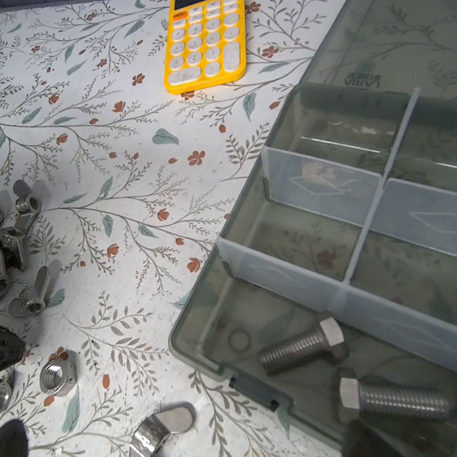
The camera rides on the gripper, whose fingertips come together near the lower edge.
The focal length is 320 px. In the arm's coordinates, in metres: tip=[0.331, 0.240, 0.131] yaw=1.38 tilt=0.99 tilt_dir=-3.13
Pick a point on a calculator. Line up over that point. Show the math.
Calculator: at (206, 35)
Where the gripper would land: (238, 436)
Gap right in the image ~ 0.002 m
Gap up in the image ~ 0.349 m
Image right, in the arm's axes = (cos(yaw), sin(yaw)) = (cos(1.38), sin(1.38)) = (0.190, 0.982)
Image up, in the arm's axes = (-sin(yaw), cos(yaw)) = (-0.982, 0.190)
Move = gap right * image right + gap up * image up = 0.002 * (0.190, 0.982) + 0.349 * (-0.982, 0.190) = (-0.342, 0.068) m
New position = tip + move = (0.331, 0.240) + (-0.342, 0.068) = (-0.011, 0.308) m
Distance to move = sqrt((-0.342)**2 + 0.068**2) = 0.349 m
Already lined up (within 0.02 m)? 0.349 >= 0.02, so no
